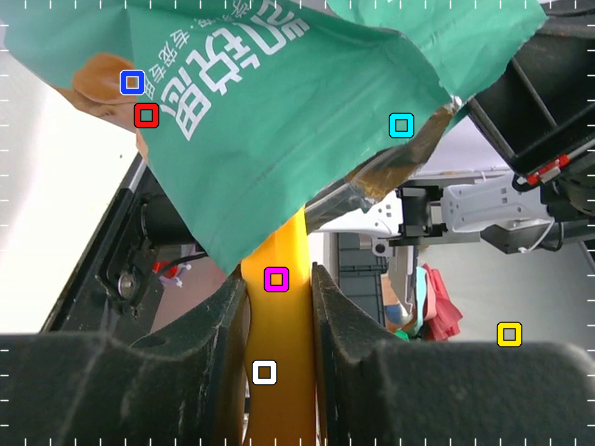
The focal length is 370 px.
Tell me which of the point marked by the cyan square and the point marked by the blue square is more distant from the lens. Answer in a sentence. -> Of the point marked by the cyan square and the point marked by the blue square, the more remote from the camera is the point marked by the blue square.
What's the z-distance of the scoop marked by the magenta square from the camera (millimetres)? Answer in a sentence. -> The scoop marked by the magenta square appears at a camera distance of 122 mm.
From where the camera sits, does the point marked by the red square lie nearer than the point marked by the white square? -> no
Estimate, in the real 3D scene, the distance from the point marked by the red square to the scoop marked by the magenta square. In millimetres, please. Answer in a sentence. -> As the crow flies, the point marked by the red square to the scoop marked by the magenta square is 76 mm.
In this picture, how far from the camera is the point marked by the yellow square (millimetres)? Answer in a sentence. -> The estimated depth of the point marked by the yellow square from the camera is 2593 mm.
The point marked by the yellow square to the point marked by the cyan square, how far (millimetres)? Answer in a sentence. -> A string stretched from the point marked by the yellow square to the point marked by the cyan square would measure 2988 mm.
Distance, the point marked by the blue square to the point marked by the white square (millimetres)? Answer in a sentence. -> As the crow flies, the point marked by the blue square to the point marked by the white square is 126 mm.
